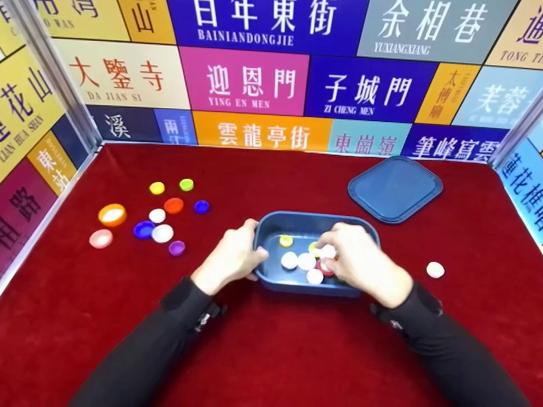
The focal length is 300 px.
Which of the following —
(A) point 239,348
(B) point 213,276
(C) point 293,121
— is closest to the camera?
(B) point 213,276

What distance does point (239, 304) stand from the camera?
1.832 ft

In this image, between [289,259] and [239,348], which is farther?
[289,259]

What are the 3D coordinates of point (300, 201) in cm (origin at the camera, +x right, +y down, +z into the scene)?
(7.3, -0.5, 74.2)

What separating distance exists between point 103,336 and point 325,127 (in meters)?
0.709

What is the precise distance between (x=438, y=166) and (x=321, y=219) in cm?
42.0

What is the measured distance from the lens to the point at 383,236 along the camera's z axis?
0.659m

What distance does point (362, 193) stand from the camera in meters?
0.744

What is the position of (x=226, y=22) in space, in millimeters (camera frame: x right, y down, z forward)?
(-97, -393, 664)

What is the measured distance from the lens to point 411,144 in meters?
0.882

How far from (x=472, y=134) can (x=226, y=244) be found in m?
0.798

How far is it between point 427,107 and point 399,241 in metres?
0.394

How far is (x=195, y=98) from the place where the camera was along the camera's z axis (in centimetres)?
81.5

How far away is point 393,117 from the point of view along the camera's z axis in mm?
815

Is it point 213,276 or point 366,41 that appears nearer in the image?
point 213,276

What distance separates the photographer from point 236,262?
48.4cm

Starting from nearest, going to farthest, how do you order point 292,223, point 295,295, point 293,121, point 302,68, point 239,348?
point 239,348
point 295,295
point 292,223
point 302,68
point 293,121

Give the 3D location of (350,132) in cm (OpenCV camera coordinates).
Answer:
(23.0, -20.6, 86.3)

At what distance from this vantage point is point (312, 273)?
58.7cm

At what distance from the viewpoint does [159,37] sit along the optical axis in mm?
698

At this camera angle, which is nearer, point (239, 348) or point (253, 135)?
point (239, 348)

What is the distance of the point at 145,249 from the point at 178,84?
42.7 cm

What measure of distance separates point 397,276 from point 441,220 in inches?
13.46
